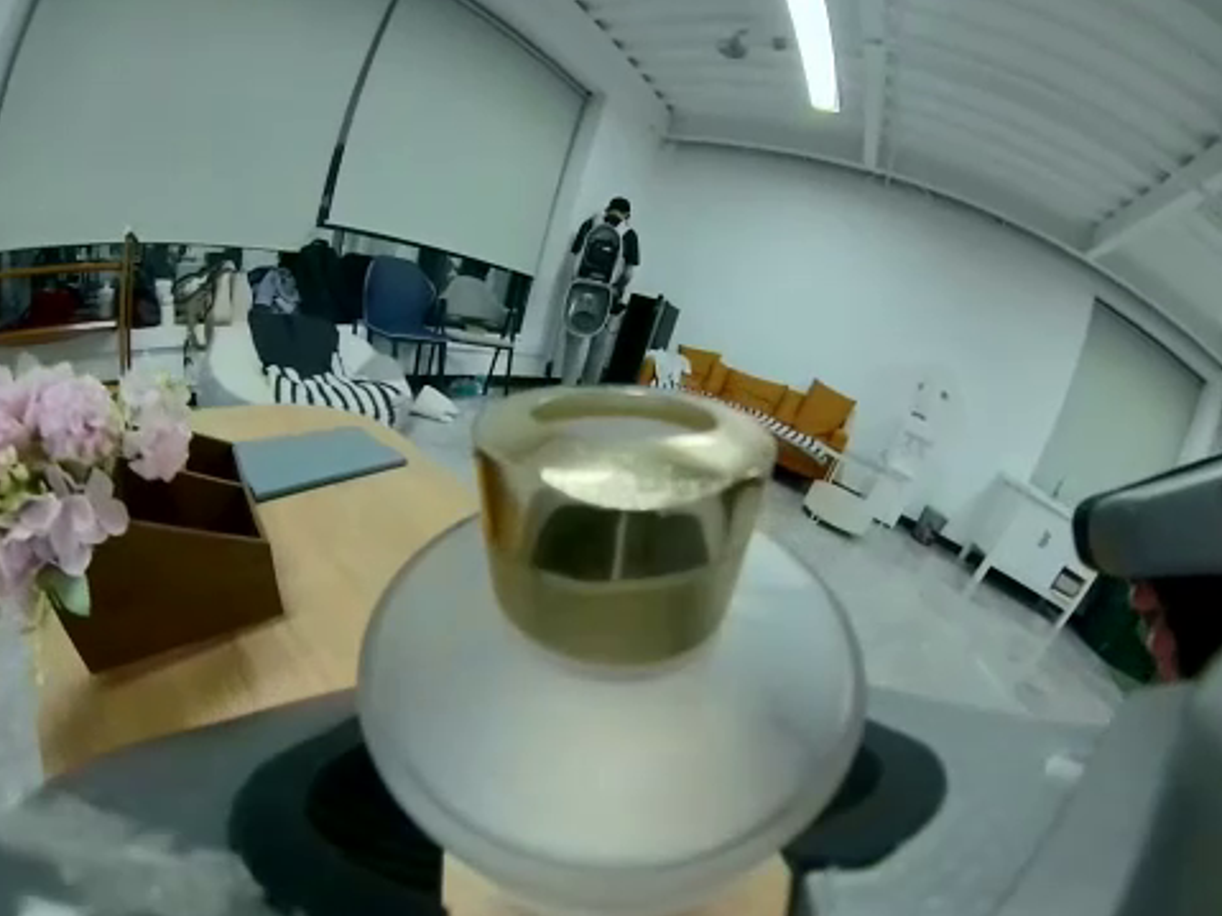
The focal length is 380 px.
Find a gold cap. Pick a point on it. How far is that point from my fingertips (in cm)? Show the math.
Where the fingertips would meet: at (614, 652), depth: about 11.0 cm
Gold cap: at (616, 531), depth: about 7.2 cm
Forward = object depth - fingertip depth = 7.2 - 11.0 = -3.8 cm
Right of the fingertips: about -0.3 cm
Down from the fingertips: about -4.3 cm
Straight-line distance = sqrt(forward^2 + right^2 + down^2) = sqrt((-3.8)^2 + (-0.3)^2 + (-4.3)^2) = 5.7 cm
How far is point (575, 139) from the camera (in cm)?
247.7
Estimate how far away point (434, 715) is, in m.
0.076
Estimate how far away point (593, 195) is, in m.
2.684
